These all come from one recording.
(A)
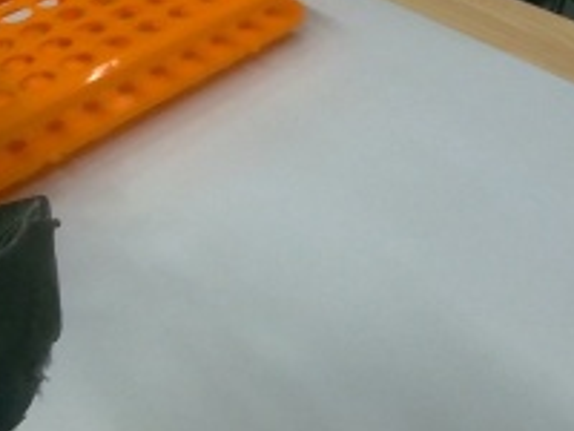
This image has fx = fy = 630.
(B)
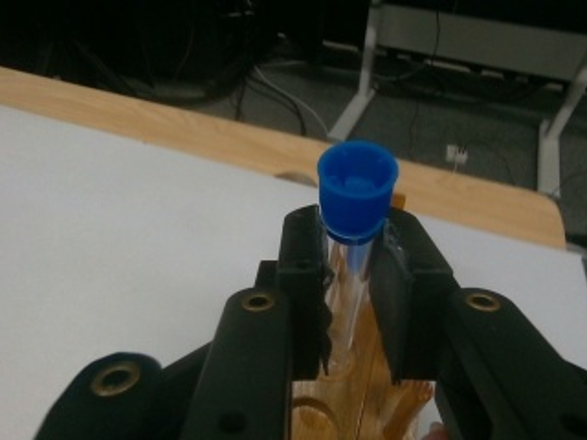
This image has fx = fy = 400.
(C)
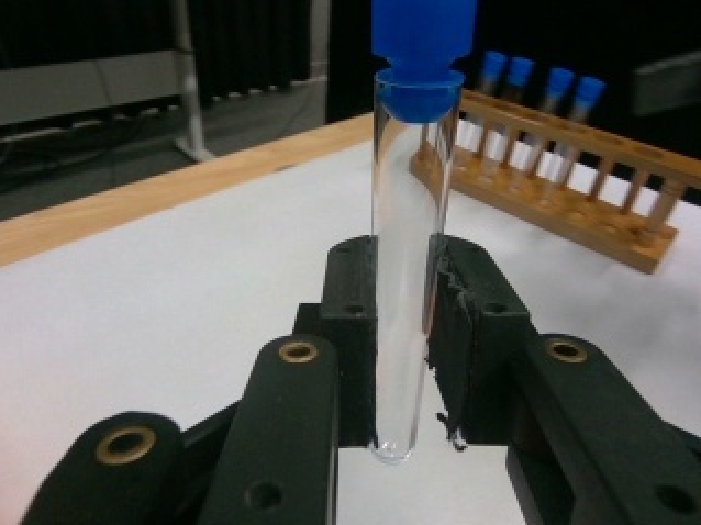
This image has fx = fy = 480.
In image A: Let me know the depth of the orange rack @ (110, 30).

That's 332 millimetres.

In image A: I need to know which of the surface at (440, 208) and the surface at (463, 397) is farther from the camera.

The surface at (440, 208) is the more distant one.

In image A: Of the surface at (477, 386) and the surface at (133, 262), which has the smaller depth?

The surface at (477, 386), I think.

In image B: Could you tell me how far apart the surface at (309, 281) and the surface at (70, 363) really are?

Somewhere around 228 millimetres.

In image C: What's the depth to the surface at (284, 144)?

About 580 millimetres from the camera.

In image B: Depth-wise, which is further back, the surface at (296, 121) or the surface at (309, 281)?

The surface at (296, 121), I'd say.

